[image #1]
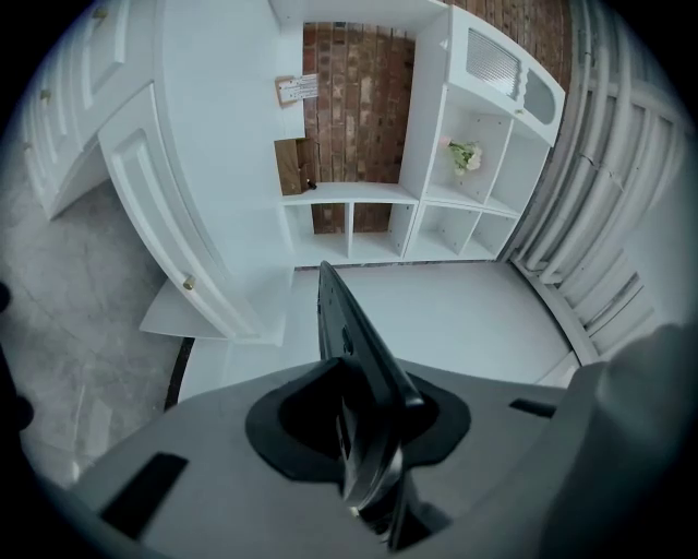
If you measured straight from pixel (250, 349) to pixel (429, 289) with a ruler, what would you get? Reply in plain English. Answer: Close to 118 centimetres.
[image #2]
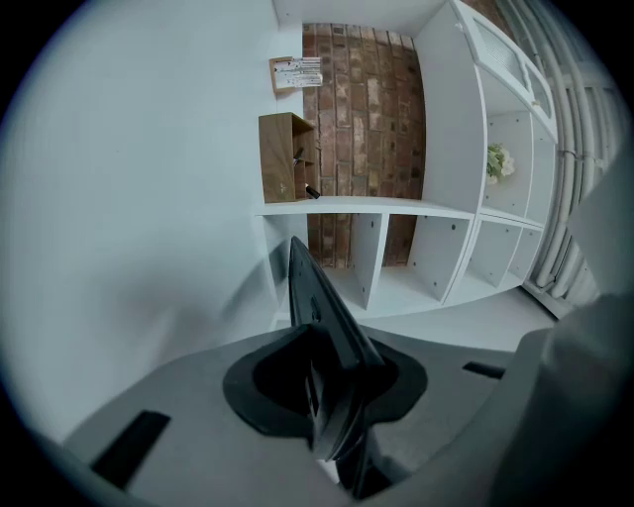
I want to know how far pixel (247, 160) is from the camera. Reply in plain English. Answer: That's 23 centimetres.
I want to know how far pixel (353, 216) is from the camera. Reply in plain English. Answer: 59 centimetres from the camera.
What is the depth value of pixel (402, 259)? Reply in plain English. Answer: 67 centimetres or so.
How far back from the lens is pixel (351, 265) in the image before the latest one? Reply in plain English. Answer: The depth is 121 centimetres.
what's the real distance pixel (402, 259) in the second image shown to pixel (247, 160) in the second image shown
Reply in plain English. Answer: I'd say 72 centimetres.
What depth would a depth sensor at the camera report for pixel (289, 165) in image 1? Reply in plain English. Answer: Roughly 49 centimetres.
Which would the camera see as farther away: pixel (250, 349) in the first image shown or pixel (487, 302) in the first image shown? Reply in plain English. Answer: I'd go with pixel (487, 302) in the first image shown.
